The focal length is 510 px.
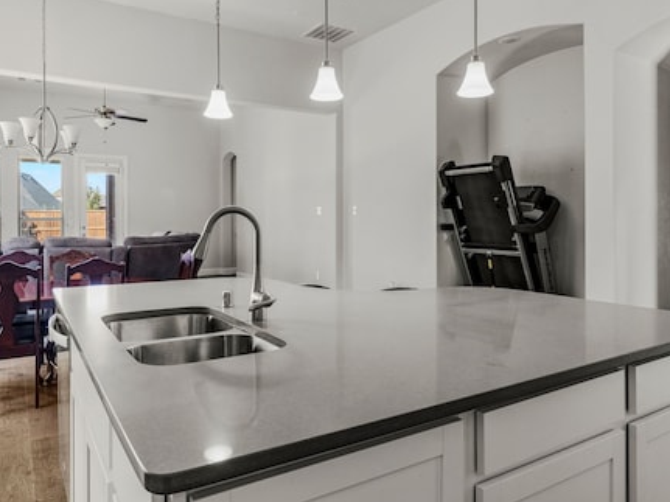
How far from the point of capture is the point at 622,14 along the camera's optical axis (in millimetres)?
3538

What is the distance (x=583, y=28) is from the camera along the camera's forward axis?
3849 mm

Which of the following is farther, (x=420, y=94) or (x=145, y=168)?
(x=145, y=168)

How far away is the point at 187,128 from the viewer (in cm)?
958

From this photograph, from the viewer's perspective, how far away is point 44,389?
11.3 feet

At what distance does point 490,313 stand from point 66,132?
5.17 m

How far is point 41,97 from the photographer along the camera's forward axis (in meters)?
8.20

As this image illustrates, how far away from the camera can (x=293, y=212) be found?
7.67m

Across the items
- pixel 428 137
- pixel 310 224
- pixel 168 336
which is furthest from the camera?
pixel 310 224

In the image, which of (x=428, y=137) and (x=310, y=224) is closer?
(x=428, y=137)

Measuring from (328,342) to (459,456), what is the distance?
435 mm

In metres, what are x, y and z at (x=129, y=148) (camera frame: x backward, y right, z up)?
(-9.02, -3.76, 1.87)

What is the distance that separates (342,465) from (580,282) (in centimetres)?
435

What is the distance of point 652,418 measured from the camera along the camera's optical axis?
1413 mm

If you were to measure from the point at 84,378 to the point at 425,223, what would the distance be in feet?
13.4

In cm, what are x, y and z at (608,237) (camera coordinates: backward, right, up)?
(-374, 190, 11)

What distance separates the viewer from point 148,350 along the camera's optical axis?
4.76 ft

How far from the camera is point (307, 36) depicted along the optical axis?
557cm

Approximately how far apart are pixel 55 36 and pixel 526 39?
4.14 meters

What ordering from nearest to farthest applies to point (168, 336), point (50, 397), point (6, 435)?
point (168, 336) → point (6, 435) → point (50, 397)

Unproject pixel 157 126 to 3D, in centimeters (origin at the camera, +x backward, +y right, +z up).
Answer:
(-929, -333, 234)

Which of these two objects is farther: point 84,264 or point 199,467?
point 84,264

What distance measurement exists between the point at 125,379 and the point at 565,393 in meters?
0.95
